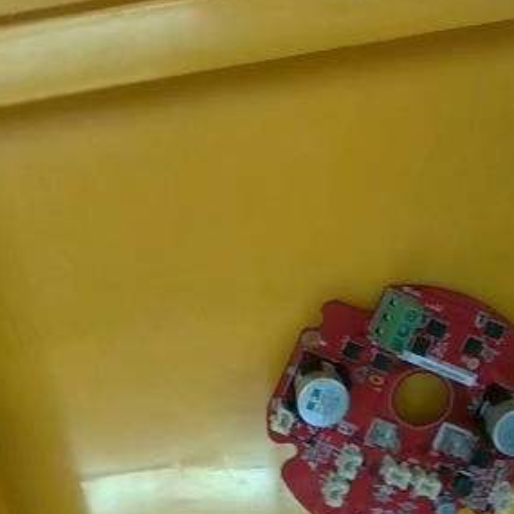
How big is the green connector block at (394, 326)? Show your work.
True size ≈ 1.7 cm
Opposite edges: (384, 349), (407, 298)
Size in the image = √((407 - 384)² + (349 - 298)²) = 56 px
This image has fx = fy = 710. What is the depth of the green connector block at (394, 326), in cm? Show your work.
Depth = focal length · true size / size in the image = 710 · 1.7 / 56 = 21.6 cm
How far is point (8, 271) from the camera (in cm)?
22.2
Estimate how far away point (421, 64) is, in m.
0.203
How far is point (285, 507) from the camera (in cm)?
25.4
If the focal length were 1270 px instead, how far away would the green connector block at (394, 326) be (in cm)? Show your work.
Depth = focal length · true size / size in the image = 1270 · 1.7 / 56 = 38.6 cm
